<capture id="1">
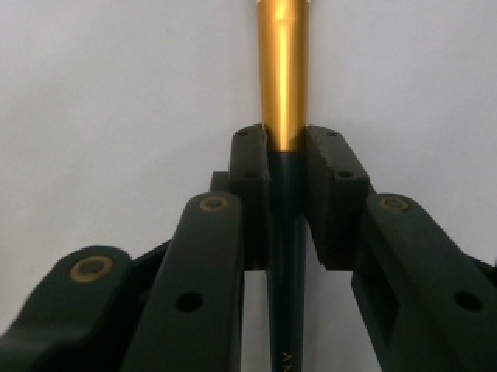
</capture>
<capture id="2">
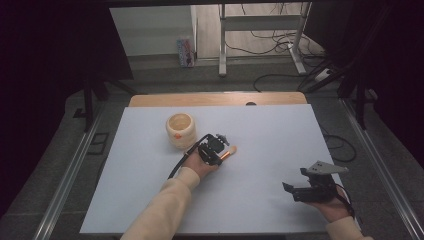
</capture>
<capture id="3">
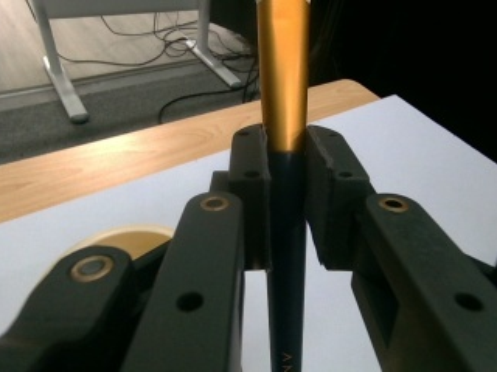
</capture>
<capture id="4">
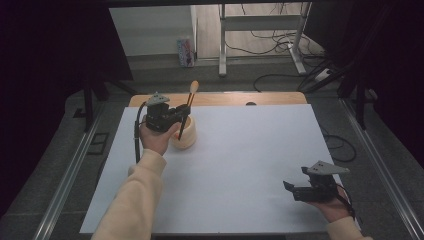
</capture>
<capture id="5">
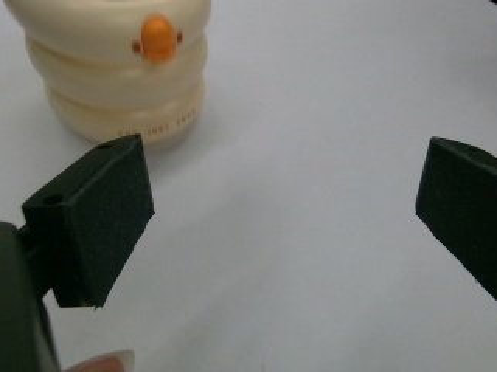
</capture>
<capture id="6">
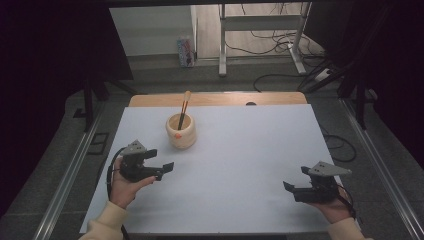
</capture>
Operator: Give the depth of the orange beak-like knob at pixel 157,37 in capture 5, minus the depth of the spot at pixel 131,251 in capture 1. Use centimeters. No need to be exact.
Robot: 4
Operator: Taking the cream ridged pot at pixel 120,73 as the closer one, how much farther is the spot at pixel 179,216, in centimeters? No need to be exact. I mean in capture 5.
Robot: 5
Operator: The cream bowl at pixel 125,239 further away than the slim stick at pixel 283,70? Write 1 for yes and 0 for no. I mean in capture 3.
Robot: 1
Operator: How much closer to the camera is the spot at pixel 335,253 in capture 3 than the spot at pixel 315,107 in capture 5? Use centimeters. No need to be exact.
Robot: 20
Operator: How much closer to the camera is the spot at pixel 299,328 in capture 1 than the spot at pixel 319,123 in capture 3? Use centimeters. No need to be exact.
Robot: 39
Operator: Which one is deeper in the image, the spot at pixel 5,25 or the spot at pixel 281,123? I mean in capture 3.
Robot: spot at pixel 5,25
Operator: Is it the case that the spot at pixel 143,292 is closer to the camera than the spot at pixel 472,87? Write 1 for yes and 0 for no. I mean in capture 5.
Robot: 1
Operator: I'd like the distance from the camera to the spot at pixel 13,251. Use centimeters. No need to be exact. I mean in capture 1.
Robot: 12
